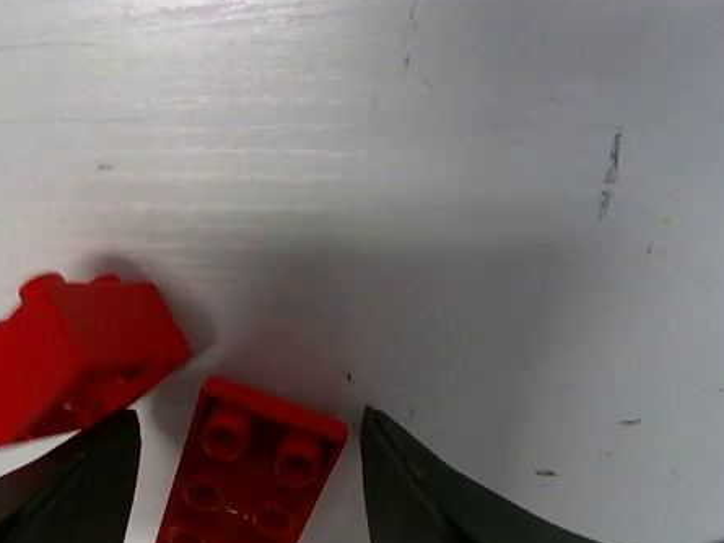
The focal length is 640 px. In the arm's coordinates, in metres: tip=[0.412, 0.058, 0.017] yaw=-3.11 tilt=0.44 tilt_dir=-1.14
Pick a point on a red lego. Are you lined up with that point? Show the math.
Red lego: at (261, 454)
Where the gripper would land: (250, 425)
Offset right in the picture ≈ 0.006 m
Offset up in the picture ≈ 0.002 m
Picture right, in the arm's axes = (cos(yaw), sin(yaw)) = (cos(-3.11), sin(-3.11)) = (-1.000, -0.032)
Picture up, in the arm's axes = (-sin(yaw), cos(yaw)) = (0.032, -1.000)
Move = offset right × picture right + offset up × picture up = 0.006 × (-1.000, -0.032) + 0.002 × (0.032, -1.000) = (-0.006, -0.002) m
Goal = tip + move = (0.412, 0.058) + (-0.006, -0.002) = (0.406, 0.056) m
Distance to move = √((-0.006)² + (-0.002)²) = 0.006 m
Lined up (within 0.02 m)? 0.006 < 0.02, so yes
